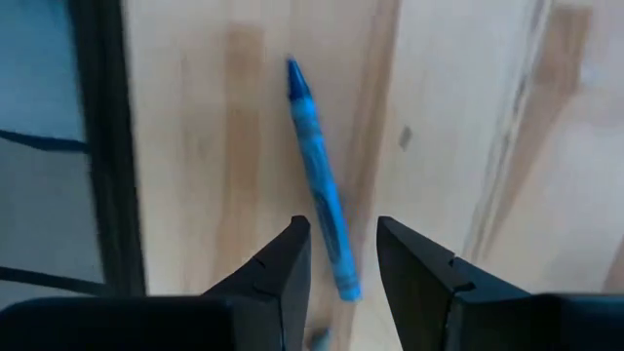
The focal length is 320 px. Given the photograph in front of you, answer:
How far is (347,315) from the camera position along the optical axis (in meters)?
0.134

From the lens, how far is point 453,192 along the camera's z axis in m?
0.113

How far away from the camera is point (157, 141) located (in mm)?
124

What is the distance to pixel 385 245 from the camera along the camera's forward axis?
94 millimetres

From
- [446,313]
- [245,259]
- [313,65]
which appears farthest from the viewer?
[245,259]

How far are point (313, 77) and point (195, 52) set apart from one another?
0.043 m

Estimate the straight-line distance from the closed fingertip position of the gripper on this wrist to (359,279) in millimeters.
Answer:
31

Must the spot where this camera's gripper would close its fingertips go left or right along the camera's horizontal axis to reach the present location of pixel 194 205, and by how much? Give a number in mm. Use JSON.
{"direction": "left", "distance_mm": 61}

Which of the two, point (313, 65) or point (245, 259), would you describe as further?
point (245, 259)

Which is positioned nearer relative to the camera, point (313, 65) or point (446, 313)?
point (446, 313)

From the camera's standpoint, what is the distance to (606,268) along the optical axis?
0.114 metres

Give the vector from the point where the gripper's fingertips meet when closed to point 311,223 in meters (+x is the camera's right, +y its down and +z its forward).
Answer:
(-0.013, 0.001, 0.015)

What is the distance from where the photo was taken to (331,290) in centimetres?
13.2

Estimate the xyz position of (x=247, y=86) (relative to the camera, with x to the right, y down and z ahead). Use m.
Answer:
(-0.025, -0.032, 0.113)

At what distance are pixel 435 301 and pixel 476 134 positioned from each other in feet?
0.214

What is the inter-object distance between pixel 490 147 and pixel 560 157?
0.023m

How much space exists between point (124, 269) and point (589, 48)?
196 millimetres

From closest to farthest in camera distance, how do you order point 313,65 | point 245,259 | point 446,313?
point 446,313
point 313,65
point 245,259

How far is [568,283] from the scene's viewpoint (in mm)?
117

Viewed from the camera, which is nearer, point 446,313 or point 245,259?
point 446,313

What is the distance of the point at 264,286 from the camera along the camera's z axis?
2.38 inches

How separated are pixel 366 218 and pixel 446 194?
30 mm

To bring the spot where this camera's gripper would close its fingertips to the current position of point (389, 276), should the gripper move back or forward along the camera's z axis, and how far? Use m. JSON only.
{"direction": "back", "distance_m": 0.019}

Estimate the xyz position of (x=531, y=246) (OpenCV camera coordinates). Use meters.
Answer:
(0.078, 0.026, 0.115)

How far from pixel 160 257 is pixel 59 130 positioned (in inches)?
2.62

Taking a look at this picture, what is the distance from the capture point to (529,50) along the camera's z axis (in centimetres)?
9.8

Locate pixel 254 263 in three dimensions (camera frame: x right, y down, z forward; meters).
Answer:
(-0.014, 0.020, 0.070)
